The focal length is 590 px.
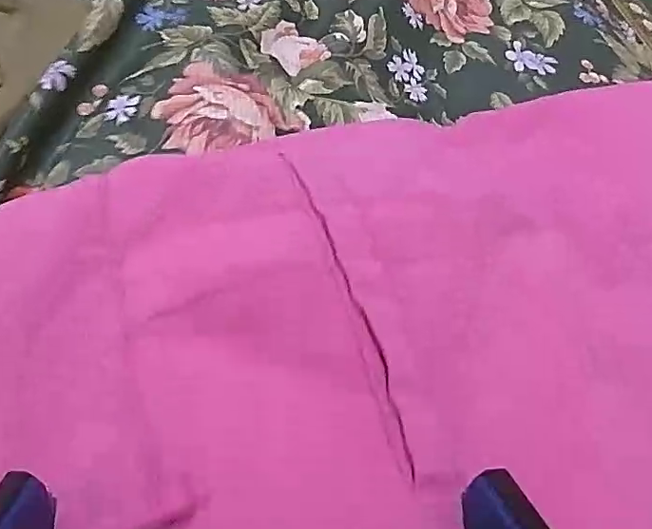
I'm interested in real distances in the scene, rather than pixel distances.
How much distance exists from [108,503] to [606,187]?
8.26 inches

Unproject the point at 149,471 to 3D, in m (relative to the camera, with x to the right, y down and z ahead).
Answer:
(-0.036, 0.042, 0.110)

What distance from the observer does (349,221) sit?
0.17 metres

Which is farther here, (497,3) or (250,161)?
(497,3)

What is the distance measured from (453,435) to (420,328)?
0.03 metres

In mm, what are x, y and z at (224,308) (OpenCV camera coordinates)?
(-25, 11, 142)

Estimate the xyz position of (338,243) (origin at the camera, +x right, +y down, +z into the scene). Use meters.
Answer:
(0.004, -0.006, 0.164)

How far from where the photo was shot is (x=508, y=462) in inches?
4.95

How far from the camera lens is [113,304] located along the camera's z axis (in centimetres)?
13.9

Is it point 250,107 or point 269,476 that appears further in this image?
point 250,107

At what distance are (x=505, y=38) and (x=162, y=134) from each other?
0.20 m

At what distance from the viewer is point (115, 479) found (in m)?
0.11

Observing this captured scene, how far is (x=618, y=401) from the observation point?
148 mm

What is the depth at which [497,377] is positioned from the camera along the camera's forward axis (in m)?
0.14

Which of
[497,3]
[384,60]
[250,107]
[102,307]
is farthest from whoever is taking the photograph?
[497,3]

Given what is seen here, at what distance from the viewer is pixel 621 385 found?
0.499 ft

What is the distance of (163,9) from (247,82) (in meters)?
0.08

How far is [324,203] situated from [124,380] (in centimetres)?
8.0

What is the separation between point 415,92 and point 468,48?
1.98 inches

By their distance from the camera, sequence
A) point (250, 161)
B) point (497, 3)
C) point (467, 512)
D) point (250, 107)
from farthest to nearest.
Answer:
1. point (497, 3)
2. point (250, 107)
3. point (250, 161)
4. point (467, 512)

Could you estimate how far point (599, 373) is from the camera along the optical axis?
0.502ft

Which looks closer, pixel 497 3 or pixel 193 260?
pixel 193 260

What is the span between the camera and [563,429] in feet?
0.45
